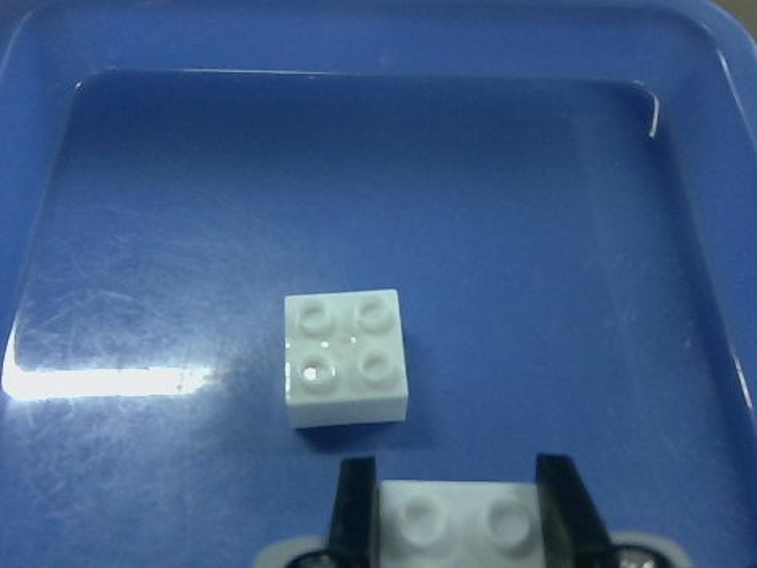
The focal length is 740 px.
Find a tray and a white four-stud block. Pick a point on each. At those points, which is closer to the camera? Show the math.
Tray: pixel (170, 150), depth ≈ 25.8 cm
White four-stud block: pixel (342, 337), depth ≈ 20.1 cm
Depths: 20.1 < 25.8
Answer: white four-stud block
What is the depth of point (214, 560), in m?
0.187
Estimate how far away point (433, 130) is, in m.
0.269
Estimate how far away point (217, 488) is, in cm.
19.7
